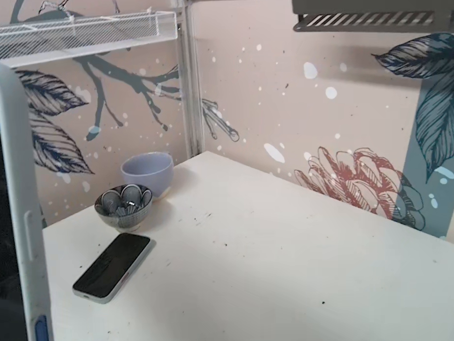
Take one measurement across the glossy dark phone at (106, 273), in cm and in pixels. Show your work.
True span: about 13.8 cm
Edges: (87, 296), (139, 235)
Apparent span = sqrt((139 - 87)^2 + (296 - 235)^2) = 80 px
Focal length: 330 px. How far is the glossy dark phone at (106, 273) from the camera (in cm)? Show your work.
Distance = focal length * true span / apparent span = 330 * 13.8 / 80 = 56.9 cm
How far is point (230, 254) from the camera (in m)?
0.580
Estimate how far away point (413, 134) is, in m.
0.569
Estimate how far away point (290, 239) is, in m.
0.600
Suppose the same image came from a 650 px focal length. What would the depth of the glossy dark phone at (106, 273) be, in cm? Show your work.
Distance = focal length * true span / apparent span = 650 * 13.8 / 80 = 112.1 cm
